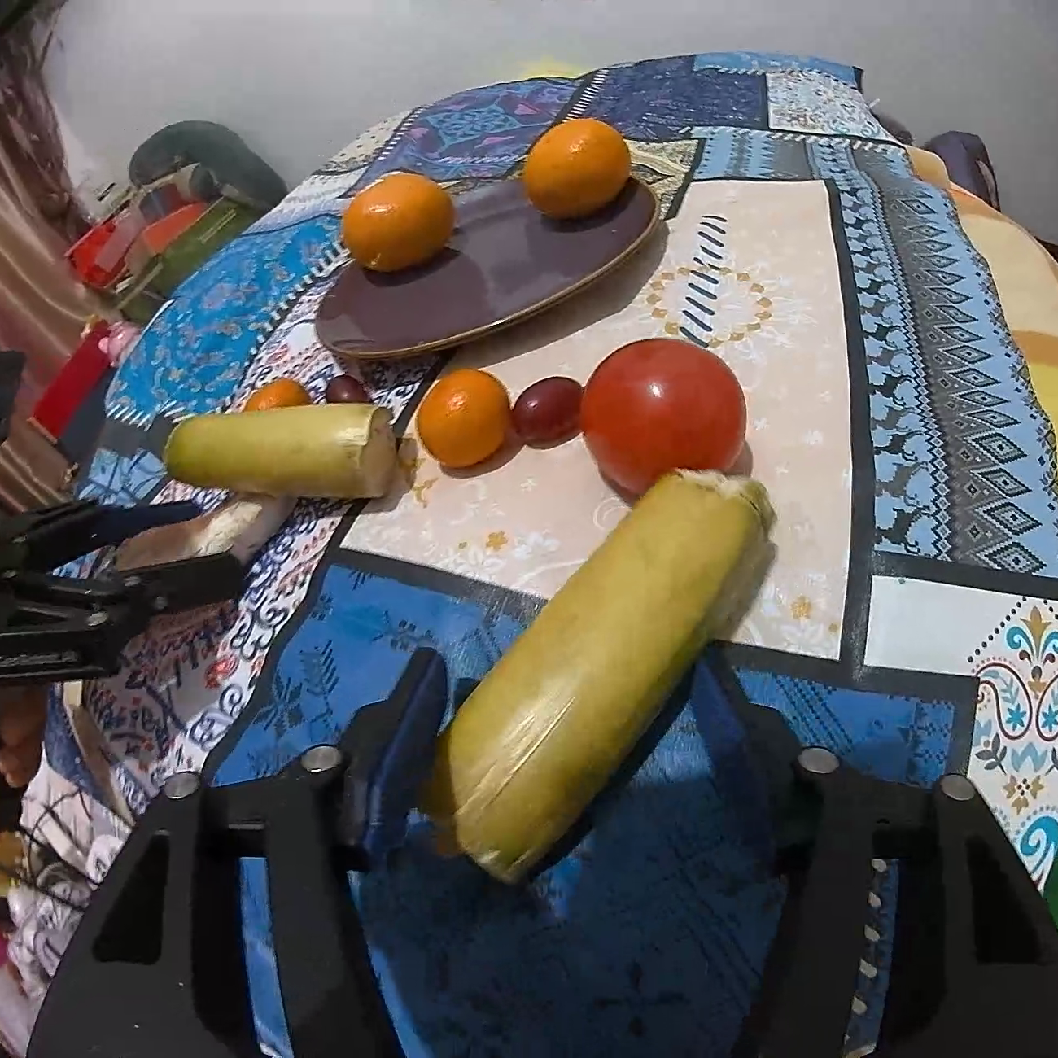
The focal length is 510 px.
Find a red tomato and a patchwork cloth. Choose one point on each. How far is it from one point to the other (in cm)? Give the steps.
Red tomato: at (663, 405), depth: about 12.4 cm
Patchwork cloth: at (912, 630), depth: about 11.3 cm
Gap in the image plane: about 9.2 cm
Depth gap = 12.4 - 11.3 = 1.1 cm
Total distance = sqrt(gap in the image plane^2 + depth gap^2) = sqrt(9.2^2 + 1.1^2) = 9.3 cm
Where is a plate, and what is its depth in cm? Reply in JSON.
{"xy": [509, 262], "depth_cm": 23.8}
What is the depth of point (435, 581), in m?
0.149
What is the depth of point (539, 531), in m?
0.152
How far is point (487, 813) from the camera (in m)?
0.086
